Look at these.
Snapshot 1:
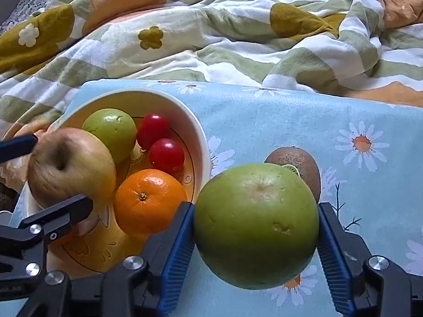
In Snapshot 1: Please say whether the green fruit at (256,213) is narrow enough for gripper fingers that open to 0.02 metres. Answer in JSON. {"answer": false}
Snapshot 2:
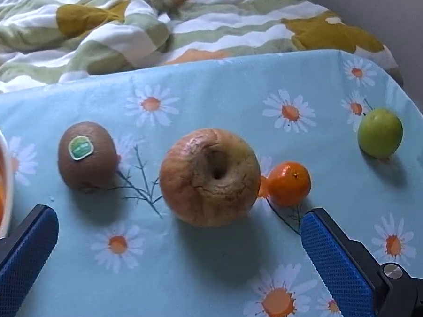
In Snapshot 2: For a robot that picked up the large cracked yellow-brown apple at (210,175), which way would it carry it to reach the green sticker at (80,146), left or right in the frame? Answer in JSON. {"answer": "left"}
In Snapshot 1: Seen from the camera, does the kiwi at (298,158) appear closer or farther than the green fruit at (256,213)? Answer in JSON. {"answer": "farther"}
